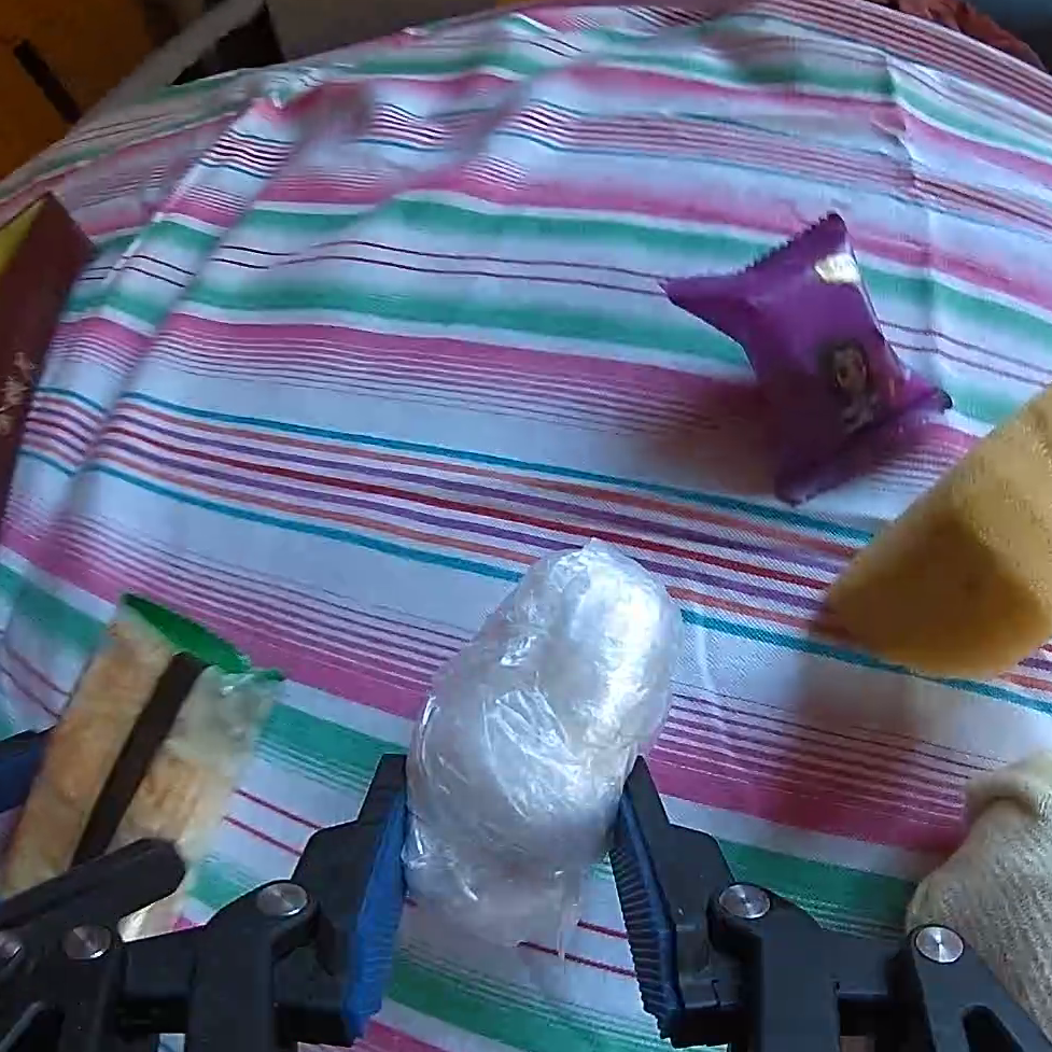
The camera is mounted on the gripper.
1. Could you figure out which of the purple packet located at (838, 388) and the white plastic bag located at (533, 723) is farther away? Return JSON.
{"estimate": "purple packet"}
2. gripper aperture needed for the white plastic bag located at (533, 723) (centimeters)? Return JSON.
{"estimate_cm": 3.6}
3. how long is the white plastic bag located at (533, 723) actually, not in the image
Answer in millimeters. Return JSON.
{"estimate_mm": 71}
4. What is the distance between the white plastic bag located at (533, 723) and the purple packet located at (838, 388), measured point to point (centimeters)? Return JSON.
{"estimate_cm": 10.8}
